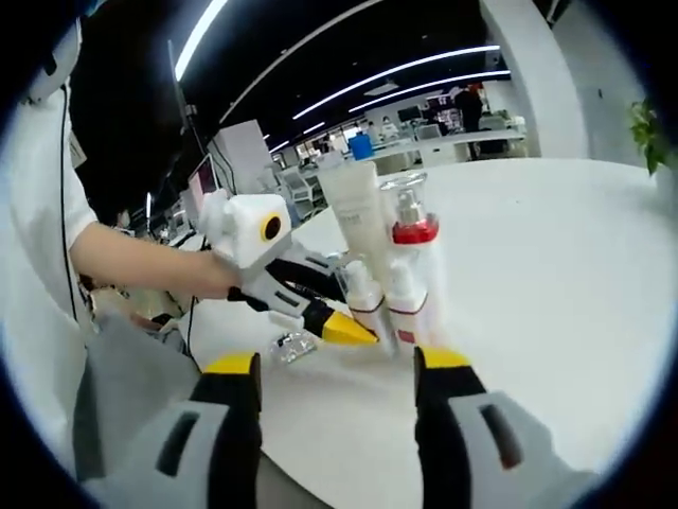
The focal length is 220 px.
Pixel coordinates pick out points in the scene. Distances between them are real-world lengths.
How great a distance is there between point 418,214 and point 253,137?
5.037 meters

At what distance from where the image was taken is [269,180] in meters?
3.909

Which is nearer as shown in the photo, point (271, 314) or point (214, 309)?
point (271, 314)

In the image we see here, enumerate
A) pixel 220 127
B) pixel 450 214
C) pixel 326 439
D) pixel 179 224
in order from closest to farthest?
pixel 326 439
pixel 450 214
pixel 179 224
pixel 220 127

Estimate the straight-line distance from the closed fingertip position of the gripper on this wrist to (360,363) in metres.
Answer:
0.115

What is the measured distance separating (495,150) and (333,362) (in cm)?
305.4

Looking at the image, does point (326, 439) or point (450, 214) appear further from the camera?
point (450, 214)

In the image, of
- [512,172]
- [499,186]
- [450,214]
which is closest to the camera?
[450,214]

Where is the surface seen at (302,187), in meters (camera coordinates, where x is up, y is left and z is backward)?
(1.130, 0.593, -3.666)

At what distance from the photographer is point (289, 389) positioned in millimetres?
216

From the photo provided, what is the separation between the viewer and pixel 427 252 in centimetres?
16.4

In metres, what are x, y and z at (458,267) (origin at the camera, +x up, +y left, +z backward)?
(-0.021, -0.179, -0.295)

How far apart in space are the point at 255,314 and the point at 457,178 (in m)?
0.752

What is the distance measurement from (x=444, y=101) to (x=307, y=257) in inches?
198.60

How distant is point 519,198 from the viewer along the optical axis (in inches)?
15.30

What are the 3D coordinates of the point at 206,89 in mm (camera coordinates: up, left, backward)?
(2491, 1994, -2248)

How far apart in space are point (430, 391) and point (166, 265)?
0.265 meters

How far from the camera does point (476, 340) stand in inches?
7.23

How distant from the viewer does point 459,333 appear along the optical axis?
0.202 meters

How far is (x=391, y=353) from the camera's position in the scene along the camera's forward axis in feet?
0.670

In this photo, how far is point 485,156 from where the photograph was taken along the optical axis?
86.69 inches

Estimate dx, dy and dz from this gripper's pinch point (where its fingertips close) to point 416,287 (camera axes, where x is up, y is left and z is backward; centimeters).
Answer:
(3.0, -4.7, -2.6)

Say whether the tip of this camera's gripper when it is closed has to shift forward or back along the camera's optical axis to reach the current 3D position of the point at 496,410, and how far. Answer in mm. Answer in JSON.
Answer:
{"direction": "back", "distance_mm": 89}

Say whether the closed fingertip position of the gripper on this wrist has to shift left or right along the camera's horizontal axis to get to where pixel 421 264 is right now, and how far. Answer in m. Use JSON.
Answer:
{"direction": "right", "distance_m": 0.052}

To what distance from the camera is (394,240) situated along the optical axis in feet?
0.583

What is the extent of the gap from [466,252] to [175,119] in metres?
0.737

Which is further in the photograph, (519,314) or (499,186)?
(499,186)
